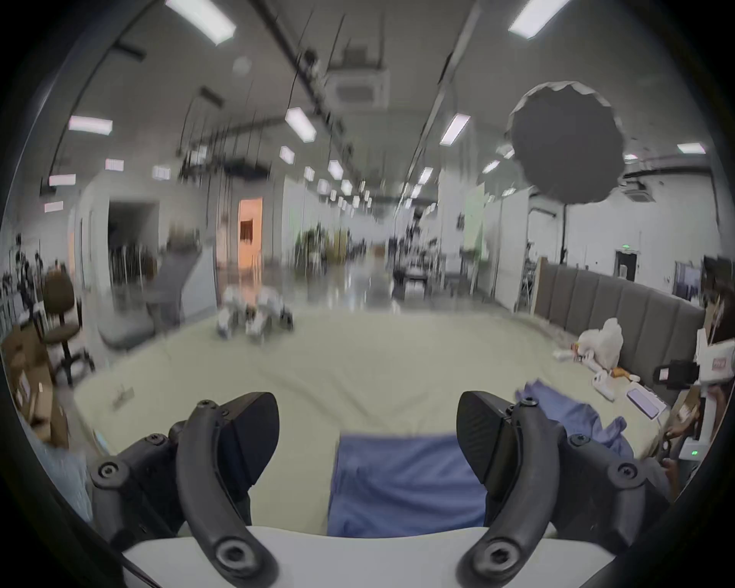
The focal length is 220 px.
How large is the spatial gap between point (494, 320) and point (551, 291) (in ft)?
1.43

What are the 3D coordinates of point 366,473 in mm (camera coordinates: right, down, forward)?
(-3, 309, 291)

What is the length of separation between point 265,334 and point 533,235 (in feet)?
35.72

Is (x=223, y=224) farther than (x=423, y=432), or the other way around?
(x=223, y=224)

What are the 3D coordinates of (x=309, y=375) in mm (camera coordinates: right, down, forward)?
(-171, 236, 587)

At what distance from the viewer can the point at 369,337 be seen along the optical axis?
88.1cm

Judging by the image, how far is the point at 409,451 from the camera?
13.27 inches

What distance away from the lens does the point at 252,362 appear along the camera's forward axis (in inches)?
24.49

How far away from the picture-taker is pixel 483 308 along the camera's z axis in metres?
3.06

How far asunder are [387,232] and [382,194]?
1.60 m

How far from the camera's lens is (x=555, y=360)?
0.62 metres

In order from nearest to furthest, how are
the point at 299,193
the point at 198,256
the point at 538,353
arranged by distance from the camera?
the point at 538,353, the point at 198,256, the point at 299,193

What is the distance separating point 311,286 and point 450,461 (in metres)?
4.10

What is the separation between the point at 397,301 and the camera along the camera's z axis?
337.5cm

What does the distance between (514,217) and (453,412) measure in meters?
3.28

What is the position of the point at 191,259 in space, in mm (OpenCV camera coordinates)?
(-1228, -241, 1168)

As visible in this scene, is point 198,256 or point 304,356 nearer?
point 304,356

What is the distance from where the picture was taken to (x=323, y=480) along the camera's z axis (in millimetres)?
274

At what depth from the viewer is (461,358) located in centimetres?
70.2

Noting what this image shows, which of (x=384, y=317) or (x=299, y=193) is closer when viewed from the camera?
(x=384, y=317)

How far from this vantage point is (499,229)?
10.577 ft

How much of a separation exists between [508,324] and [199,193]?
28.876 feet

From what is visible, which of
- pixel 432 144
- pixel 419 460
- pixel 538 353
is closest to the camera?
pixel 419 460
